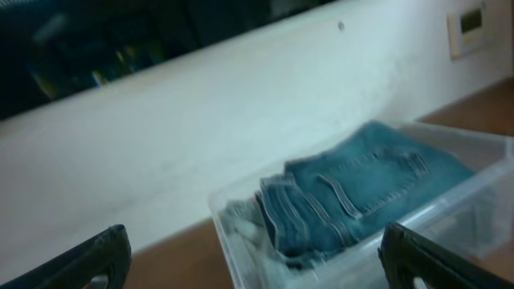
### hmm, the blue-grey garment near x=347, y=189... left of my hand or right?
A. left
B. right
B.

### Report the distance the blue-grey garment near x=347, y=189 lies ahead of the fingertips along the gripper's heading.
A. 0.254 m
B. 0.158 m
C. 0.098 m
A.

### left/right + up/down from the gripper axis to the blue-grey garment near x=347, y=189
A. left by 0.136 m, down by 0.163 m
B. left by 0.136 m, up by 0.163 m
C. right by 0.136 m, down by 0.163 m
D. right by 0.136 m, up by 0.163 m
C.

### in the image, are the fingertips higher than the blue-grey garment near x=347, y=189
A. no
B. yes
A.

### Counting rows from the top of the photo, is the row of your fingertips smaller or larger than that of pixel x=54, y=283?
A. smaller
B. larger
A.

